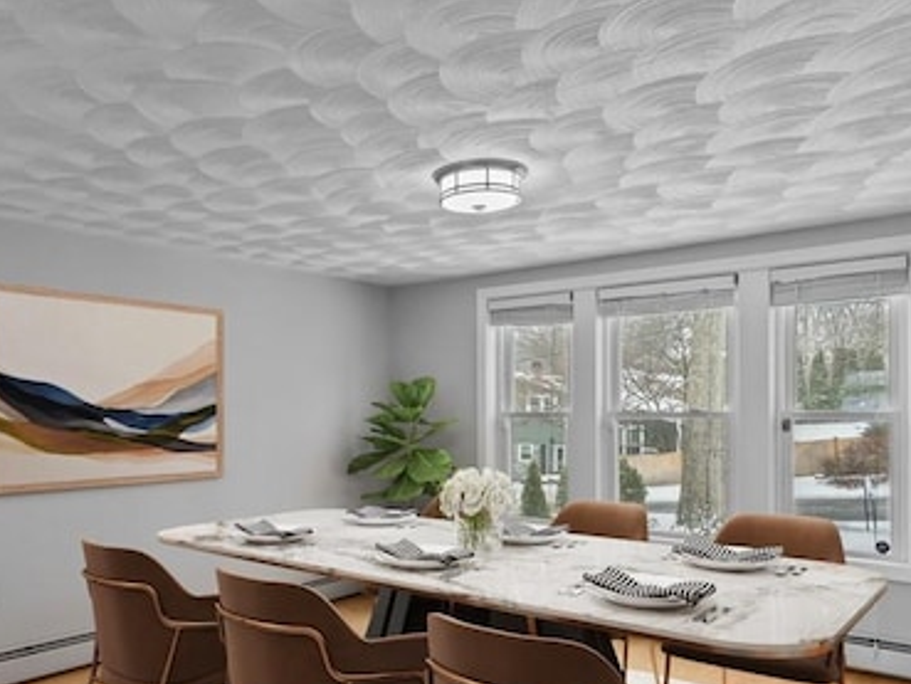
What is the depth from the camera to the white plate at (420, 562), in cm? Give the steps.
Edge pixels: (371, 559), (472, 560)
True size across the view ≈ 30.1 cm
Size in the image = √((472 - 371)² + (560 - 559)²) = 101 px
Focal length ≈ 800 px
Distance from the camera = focal length × true size / size in the image = 800 × 30.1 / 101 = 238.4 cm
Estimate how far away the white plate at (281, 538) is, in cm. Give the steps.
Edge pixels: (242, 542), (312, 538)
True size across the view ≈ 24.9 cm
Size in the image = √((312 - 242)² + (542 - 538)²) = 70 px
Distance from the camera = focal length × true size / size in the image = 800 × 24.9 / 70 = 284.6 cm
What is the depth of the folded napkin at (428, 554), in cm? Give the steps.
Edge pixels: (374, 545), (467, 562)
True size across the view ≈ 29.2 cm
Size in the image = √((467 - 374)² + (562 - 545)²) = 95 px
Distance from the camera = focal length × true size / size in the image = 800 × 29.2 / 95 = 245.9 cm
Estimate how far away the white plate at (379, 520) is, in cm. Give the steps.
Edge pixels: (343, 520), (414, 520)
True size across the view ≈ 29.8 cm
Size in the image = 414 - 343 = 71 px
Distance from the camera = focal length × true size / size in the image = 800 × 29.8 / 71 = 335.8 cm
